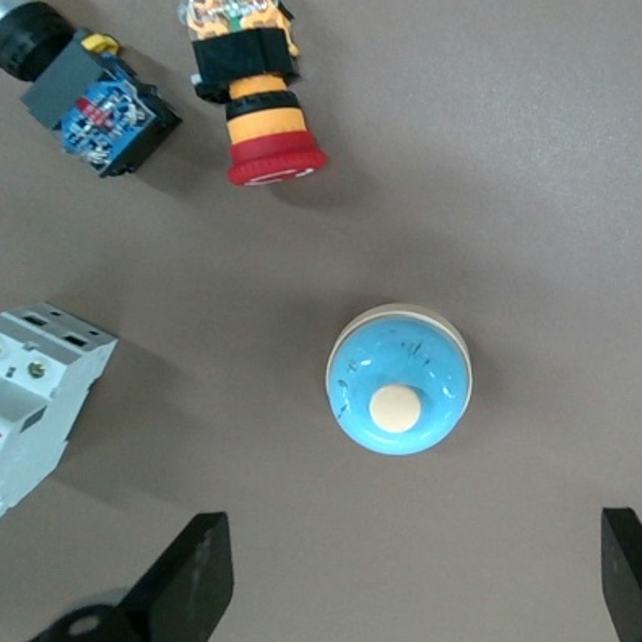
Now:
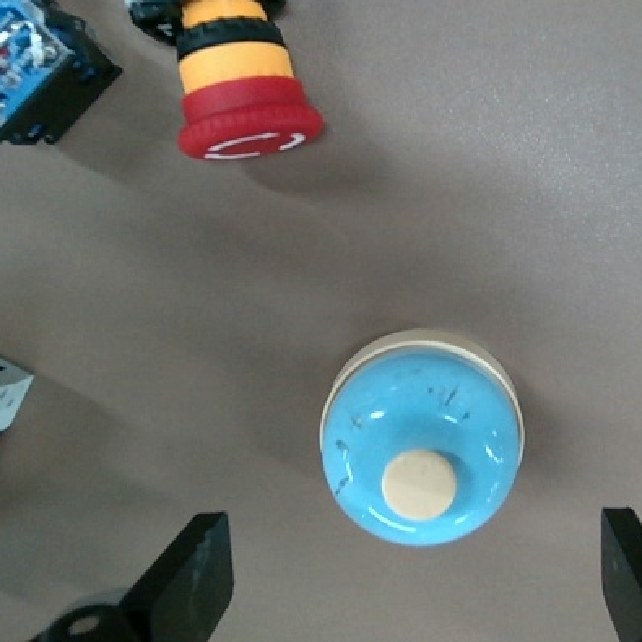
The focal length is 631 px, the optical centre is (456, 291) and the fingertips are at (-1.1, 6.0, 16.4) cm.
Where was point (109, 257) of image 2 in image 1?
[172, 253]
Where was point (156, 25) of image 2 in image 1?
[211, 95]
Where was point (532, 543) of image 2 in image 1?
[480, 458]
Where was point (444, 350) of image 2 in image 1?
[412, 317]
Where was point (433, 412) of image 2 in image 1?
[405, 359]
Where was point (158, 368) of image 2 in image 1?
[208, 332]
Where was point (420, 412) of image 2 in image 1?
[395, 359]
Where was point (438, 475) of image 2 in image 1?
[407, 401]
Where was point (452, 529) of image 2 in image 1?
[419, 441]
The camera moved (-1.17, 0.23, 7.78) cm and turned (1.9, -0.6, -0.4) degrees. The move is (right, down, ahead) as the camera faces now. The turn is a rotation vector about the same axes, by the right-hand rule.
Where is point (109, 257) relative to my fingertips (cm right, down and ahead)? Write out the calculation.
Same point in image 1: (172, 253)
Lens distortion: small
Without the rotation = (172, 253) rotated by (-1.9, 0.6, 0.4) degrees = (181, 272)
Shift in x = 181 - 109 = 72 px
Pixels from centre = 181 - 456 = -275 px
Depth = (focal length * move right - pixels from centre * move ahead) / shift = (631 * (-1.17) - (-275) * 7.78) / 72 = (-738.27 - (-2139.5)) / 72 = 1401.23 / 72 = 19.5 cm
Right of the camera = (x - centre x) * depth / focal length = (109 - 456) * 19.5 / 631 = -10.7 cm
Down from the camera = (y - centre y) * depth / focal length = (257 - 291) * 19.5 / 631 = -1.1 cm
Offset = (right, down, depth) - fingertips = (-10.7, -1.1, 19.5) - (-1.1, 6.0, 16.4) = (-9.6, -7.1, 3.1) cm
Between the fingers? no
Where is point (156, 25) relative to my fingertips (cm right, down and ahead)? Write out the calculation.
Same point in image 1: (211, 95)
Lens distortion: small
Without the rotation = (211, 95) rotated by (-1.9, 0.6, 0.4) degrees = (222, 117)
Shift in y = 117 - 25 = 92 px
Pixels from centre = 117 - 291 = -174 px
Depth = (focal length * move down - pixels from centre * move ahead) / shift = (631 * 0.23 - (-174) * 7.78) / 92 = (145.13 - (-1353.72)) / 92 = 1498.85 / 92 = 16.3 cm
Right of the camera = (x - centre x) * depth / focal length = (156 - 456) * 16.3 / 631 = -7.7 cm
Down from the camera = (y - centre y) * depth / focal length = (25 - 291) * 16.3 / 631 = -6.9 cm
Offset = (right, down, depth) - fingertips = (-7.7, -6.9, 16.3) - (-1.1, 6.0, 16.4) = (-6.6, -12.9, -0.1) cm
Between the fingers? no
